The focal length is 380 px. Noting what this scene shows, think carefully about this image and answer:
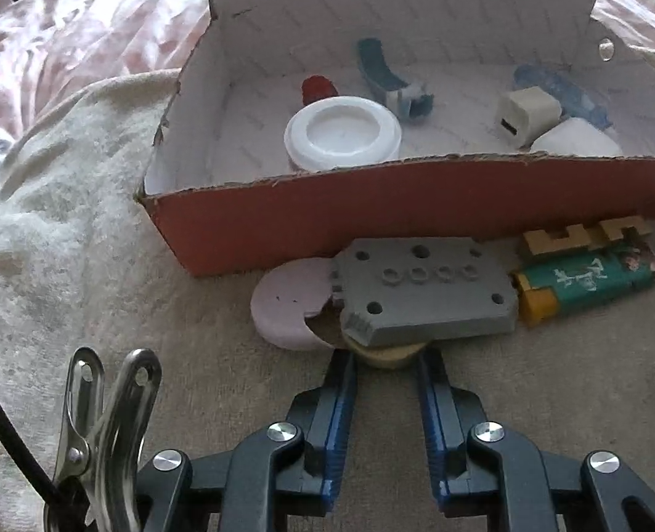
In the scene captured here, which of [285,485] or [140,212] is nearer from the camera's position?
[285,485]

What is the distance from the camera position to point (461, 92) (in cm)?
21.6

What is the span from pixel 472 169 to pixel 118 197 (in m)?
0.183

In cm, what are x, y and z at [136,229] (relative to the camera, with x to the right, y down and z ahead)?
(-9.8, -1.8, 17.5)

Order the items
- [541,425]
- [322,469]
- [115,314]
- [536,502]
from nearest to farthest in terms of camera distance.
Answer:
1. [536,502]
2. [322,469]
3. [541,425]
4. [115,314]

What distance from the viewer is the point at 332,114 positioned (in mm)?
132

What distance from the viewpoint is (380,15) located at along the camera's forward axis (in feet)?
0.687

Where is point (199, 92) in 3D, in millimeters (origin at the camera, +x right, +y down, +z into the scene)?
(-72, -92, 181)

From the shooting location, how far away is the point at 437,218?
0.443 ft

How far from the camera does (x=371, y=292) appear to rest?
0.124m

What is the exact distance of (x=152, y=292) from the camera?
153mm

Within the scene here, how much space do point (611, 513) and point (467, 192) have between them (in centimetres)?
10.8

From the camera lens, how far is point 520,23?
0.679 feet

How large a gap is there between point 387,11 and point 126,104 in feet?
0.668

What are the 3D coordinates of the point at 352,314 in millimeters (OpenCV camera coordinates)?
(8, 15, 119)

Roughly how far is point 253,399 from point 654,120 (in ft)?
0.917

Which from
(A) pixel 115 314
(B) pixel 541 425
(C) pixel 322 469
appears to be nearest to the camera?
(C) pixel 322 469

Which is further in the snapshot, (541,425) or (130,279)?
(130,279)

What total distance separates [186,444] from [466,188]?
13.3 centimetres

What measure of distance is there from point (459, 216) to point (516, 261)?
0.111 ft

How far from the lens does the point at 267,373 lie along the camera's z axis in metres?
0.129

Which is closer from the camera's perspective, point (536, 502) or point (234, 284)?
point (536, 502)

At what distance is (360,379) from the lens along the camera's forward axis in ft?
0.410
